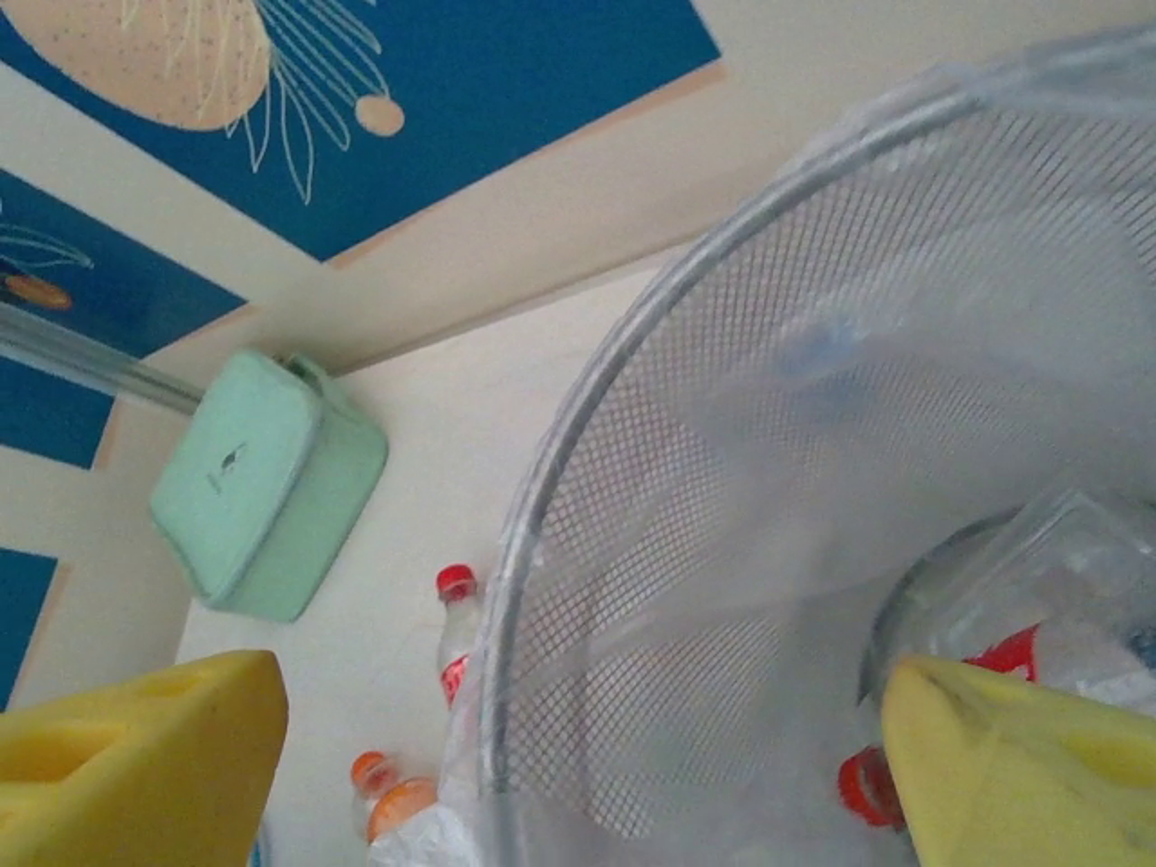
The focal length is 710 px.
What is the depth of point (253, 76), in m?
0.485
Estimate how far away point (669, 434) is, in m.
0.214
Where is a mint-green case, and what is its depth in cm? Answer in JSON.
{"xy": [266, 483], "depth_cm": 66.7}
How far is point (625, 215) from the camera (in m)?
0.589
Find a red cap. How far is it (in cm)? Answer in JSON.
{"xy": [456, 578], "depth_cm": 54.5}
